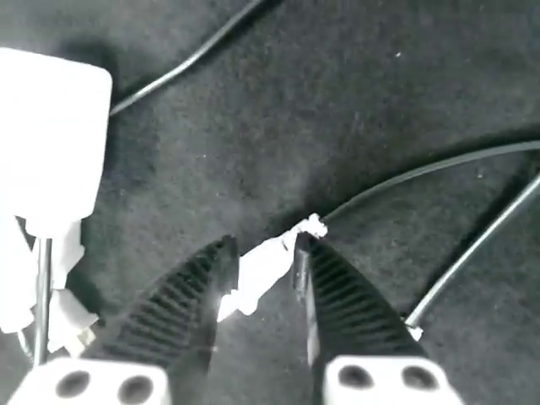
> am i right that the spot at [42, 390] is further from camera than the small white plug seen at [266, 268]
No
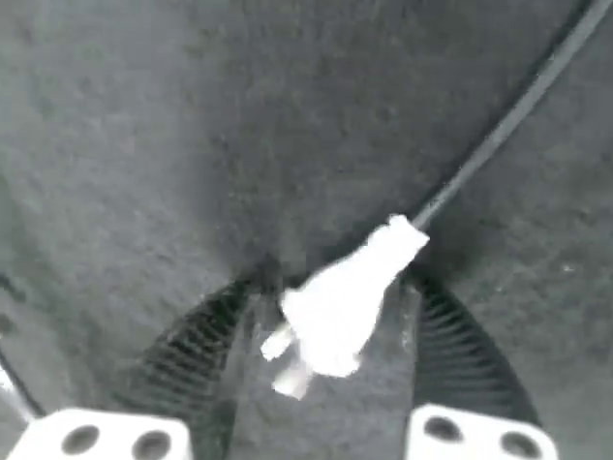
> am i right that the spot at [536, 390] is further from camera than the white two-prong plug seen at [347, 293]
Yes
